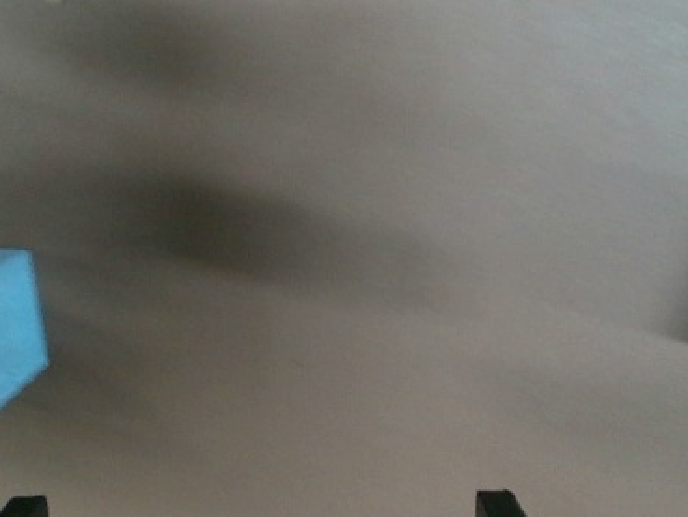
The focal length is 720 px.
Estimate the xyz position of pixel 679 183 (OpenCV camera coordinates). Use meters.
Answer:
(0.130, -0.029, 0.285)

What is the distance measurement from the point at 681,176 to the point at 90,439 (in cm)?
29.6

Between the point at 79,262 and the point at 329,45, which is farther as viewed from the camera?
the point at 79,262

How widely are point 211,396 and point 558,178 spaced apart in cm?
18.5

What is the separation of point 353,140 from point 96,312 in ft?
0.480

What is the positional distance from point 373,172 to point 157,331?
0.126 meters

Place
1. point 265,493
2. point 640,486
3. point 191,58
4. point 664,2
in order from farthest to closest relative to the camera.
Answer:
point 265,493 > point 640,486 > point 191,58 > point 664,2

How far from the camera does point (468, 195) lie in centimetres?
29.8

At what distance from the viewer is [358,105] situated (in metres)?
0.292

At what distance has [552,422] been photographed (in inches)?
12.74

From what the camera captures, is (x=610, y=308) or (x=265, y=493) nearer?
(x=610, y=308)

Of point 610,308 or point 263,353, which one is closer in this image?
point 610,308

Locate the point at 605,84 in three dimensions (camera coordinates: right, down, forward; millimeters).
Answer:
(100, -66, 278)

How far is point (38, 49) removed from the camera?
0.989 feet

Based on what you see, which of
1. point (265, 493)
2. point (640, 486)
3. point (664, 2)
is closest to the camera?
point (664, 2)

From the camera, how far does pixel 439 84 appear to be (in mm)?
286

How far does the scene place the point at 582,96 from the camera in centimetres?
28.1

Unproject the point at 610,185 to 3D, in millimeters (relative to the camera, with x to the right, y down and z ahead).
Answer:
(105, -29, 289)

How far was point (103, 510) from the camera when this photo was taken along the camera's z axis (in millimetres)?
371

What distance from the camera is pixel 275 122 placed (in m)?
0.298

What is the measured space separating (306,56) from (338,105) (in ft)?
0.076

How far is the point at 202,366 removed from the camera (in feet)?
1.107

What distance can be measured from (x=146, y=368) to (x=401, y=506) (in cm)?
13.8
